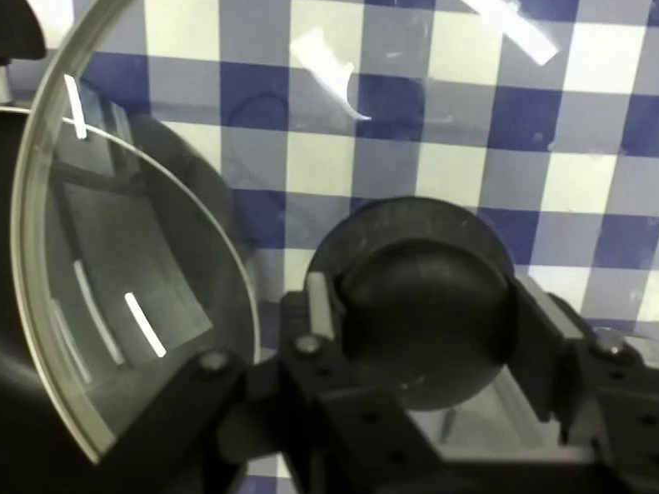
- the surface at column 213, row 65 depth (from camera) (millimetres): 377
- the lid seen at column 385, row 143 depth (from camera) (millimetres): 399
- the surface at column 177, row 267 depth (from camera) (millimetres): 209
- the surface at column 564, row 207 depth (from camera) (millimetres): 420
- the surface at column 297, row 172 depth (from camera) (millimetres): 404
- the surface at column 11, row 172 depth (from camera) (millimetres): 388
